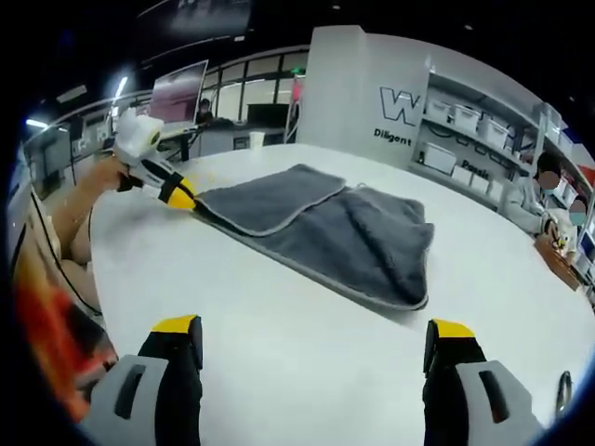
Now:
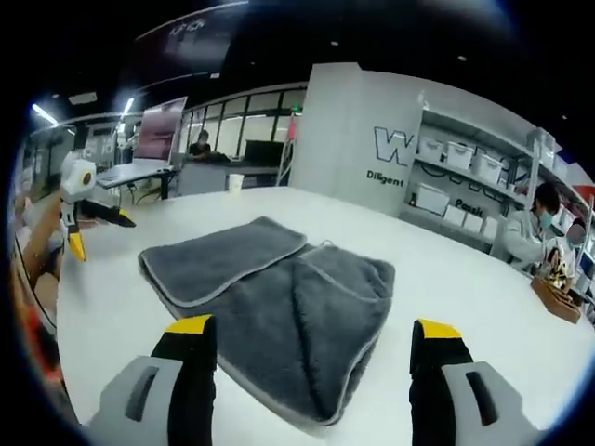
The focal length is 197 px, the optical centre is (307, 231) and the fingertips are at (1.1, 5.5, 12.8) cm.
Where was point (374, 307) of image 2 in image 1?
[418, 229]
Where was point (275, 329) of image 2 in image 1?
[348, 245]
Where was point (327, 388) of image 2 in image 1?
[409, 282]
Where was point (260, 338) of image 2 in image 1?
[338, 252]
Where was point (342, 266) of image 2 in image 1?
[382, 201]
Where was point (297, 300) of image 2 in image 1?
[358, 223]
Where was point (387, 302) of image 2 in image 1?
[429, 224]
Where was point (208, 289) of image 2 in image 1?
[277, 219]
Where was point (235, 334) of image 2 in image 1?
[314, 251]
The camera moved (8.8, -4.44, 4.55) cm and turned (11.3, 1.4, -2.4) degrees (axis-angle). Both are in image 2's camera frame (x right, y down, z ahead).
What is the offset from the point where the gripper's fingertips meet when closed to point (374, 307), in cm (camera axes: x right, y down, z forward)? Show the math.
Match in image 1: (418, 229)
Lens distortion: too large to triangulate
Depth by eye ≈ 25.3 cm
Right of the camera ≈ 9.4 cm
Down from the camera ≈ 10.7 cm
From the fingertips = (right, down, depth) - fingertips = (9.4, 10.7, 25.3) - (1.1, 5.5, 12.8) = (8.3, 5.2, 12.5) cm
Between the fingers? no
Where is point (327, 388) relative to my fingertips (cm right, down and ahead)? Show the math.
Match in image 1: (409, 282)
Lens distortion: too large to triangulate
Depth by eye ≈ 13.4 cm
Right of the camera ≈ 1.8 cm
Down from the camera ≈ 14.2 cm
From the fingertips = (right, down, depth) - fingertips = (1.8, 14.2, 13.4) - (1.1, 5.5, 12.8) = (0.7, 8.7, 0.6) cm
Between the fingers? no
